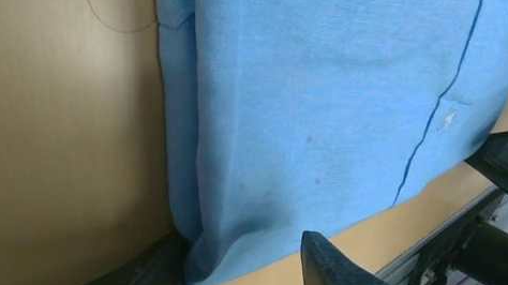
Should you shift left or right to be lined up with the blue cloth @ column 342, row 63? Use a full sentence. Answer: To line up with the blue cloth @ column 342, row 63, the gripper must shift right.
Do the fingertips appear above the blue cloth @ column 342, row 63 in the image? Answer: No.
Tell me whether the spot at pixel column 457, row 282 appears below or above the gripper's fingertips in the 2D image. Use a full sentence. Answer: In the 2D image, the spot at pixel column 457, row 282 is below the gripper's fingertips.
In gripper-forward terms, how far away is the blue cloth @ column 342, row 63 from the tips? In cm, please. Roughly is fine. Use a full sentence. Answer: The gripper's remaining advance to be level with the blue cloth @ column 342, row 63 is 4 cm.
